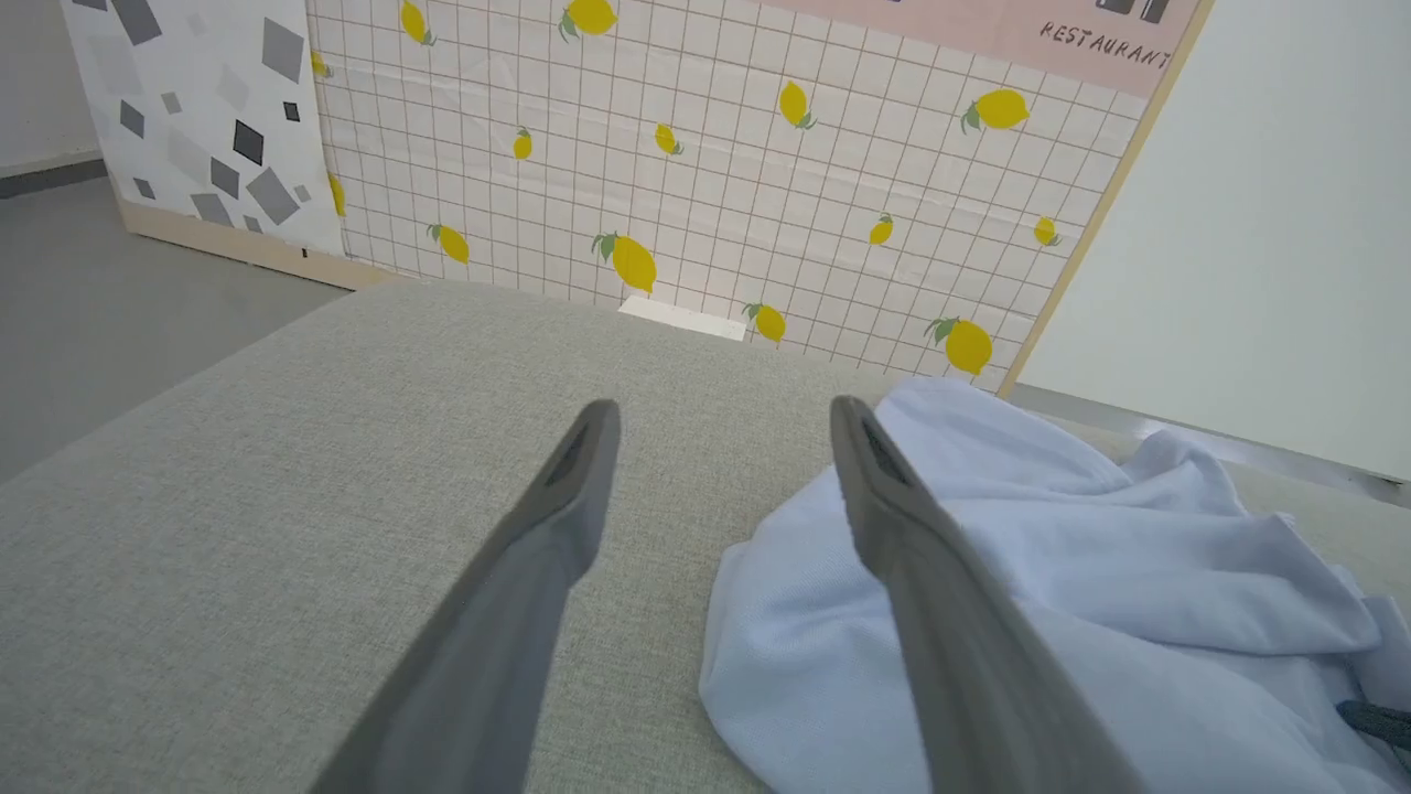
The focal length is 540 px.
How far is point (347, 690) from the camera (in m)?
0.177
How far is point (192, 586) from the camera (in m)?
0.197
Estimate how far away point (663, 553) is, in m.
0.247
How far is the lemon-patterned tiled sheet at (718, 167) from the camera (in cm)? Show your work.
Real size: about 125.1 cm
Endpoints: (320, 81), (1073, 244)
Apparent size = sqrt((1073 - 320)^2 + (244 - 81)^2) = 770 px
Distance = focal length * real size / apparent size = 540 * 125.1 / 770 = 87.7 cm
